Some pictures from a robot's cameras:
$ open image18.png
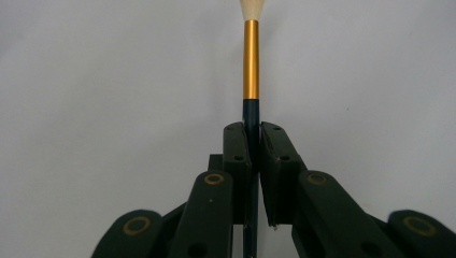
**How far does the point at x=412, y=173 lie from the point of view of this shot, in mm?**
Roughly 127 mm.

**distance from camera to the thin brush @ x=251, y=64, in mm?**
Roughly 96 mm.

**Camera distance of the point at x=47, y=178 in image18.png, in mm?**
Roughly 123 mm.

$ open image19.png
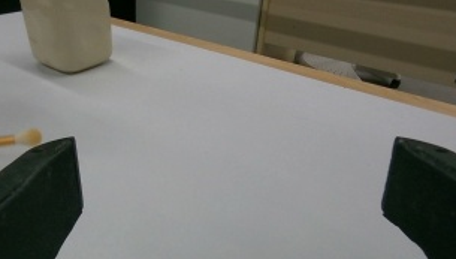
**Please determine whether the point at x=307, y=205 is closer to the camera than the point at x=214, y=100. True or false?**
True.

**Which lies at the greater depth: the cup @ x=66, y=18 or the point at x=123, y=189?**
The cup @ x=66, y=18.

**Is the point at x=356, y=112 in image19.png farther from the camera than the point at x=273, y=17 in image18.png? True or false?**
True.

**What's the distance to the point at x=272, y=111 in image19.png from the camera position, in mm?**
Roughly 338 mm.

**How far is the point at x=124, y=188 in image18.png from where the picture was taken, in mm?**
Roughly 123 mm.

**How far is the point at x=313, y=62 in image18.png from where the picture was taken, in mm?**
Roughly 134 mm.

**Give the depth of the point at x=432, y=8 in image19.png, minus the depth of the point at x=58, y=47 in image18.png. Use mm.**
1052 mm.

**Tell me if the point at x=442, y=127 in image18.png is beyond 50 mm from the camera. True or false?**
True.

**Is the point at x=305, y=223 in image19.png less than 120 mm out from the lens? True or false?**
False.

